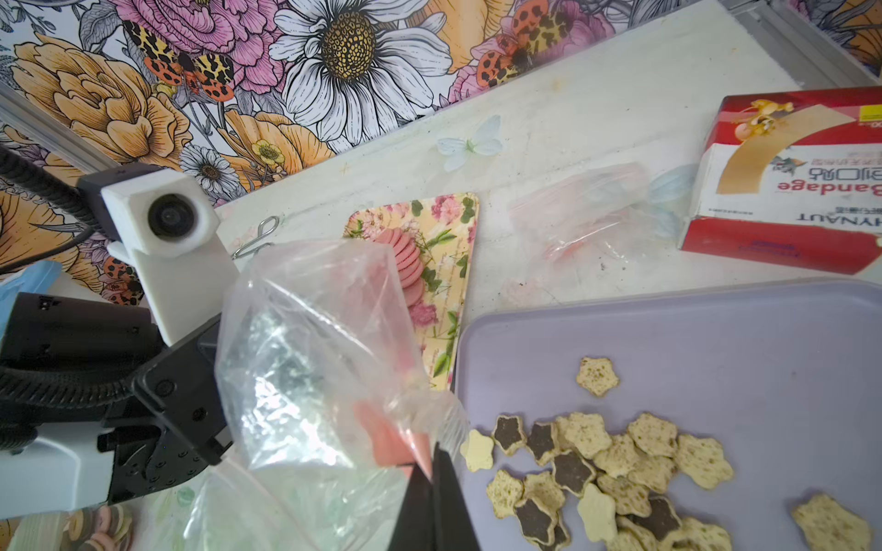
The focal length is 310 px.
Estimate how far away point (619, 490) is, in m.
0.209
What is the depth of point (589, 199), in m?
0.334
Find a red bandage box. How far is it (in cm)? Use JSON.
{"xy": [788, 182], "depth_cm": 22.9}
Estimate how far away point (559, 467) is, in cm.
22.8
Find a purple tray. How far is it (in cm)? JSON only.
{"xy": [754, 364], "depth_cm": 21.9}
